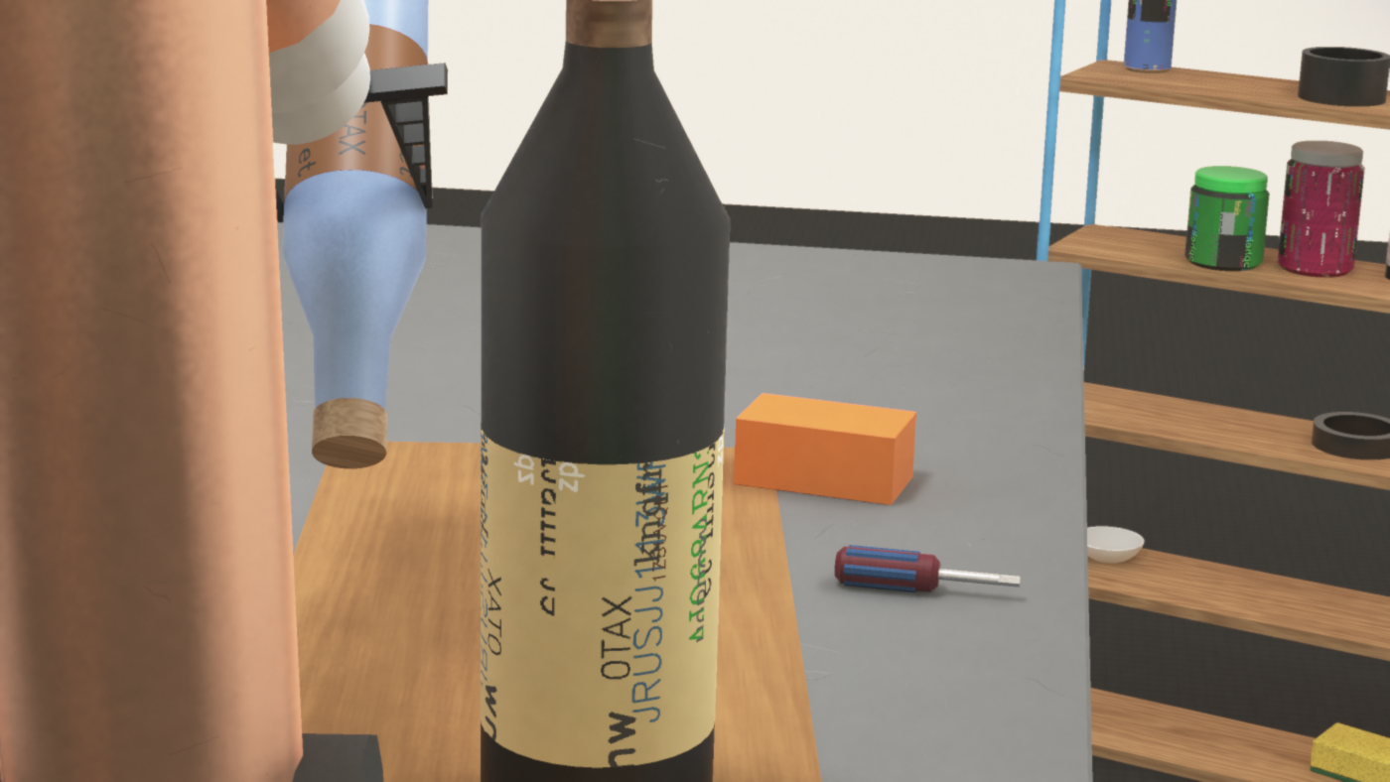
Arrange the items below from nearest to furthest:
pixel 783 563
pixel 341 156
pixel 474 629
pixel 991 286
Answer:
pixel 341 156 → pixel 474 629 → pixel 783 563 → pixel 991 286

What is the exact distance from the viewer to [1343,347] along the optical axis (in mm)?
4618

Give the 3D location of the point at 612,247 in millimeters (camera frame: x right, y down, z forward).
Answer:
(-28, -48, 849)

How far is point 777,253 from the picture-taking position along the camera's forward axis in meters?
1.803

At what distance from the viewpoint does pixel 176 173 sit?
0.542 metres

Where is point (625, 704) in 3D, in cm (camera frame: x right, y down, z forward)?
(-2.5, 11.2, 90.0)

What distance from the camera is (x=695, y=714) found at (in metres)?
0.921

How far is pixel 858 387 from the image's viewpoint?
1496 mm

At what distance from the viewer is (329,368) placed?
3.346 ft

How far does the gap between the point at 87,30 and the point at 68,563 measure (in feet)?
0.420

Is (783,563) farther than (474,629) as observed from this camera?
Yes

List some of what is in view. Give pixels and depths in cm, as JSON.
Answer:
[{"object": "screwdriver", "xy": [903, 571], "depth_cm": 117.7}]

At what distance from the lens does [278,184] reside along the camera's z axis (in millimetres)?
5675

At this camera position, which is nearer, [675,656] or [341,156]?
[675,656]

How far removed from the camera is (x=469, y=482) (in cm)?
131.5

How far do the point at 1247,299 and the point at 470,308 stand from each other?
351.3cm

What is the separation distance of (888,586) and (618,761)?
0.994 ft

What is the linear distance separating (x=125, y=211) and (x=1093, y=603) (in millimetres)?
2939
